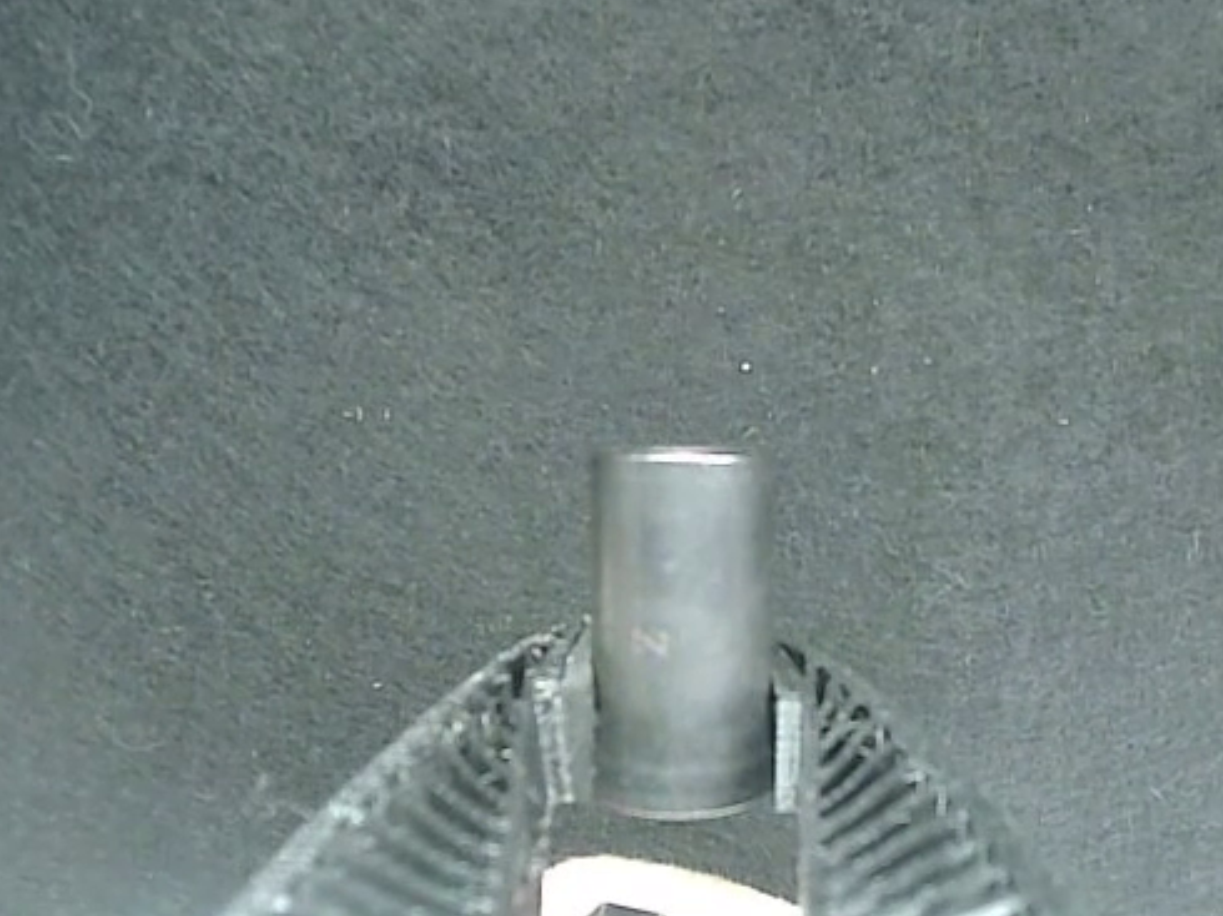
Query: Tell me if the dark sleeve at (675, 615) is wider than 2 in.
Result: no
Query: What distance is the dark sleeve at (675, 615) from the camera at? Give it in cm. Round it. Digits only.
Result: 11
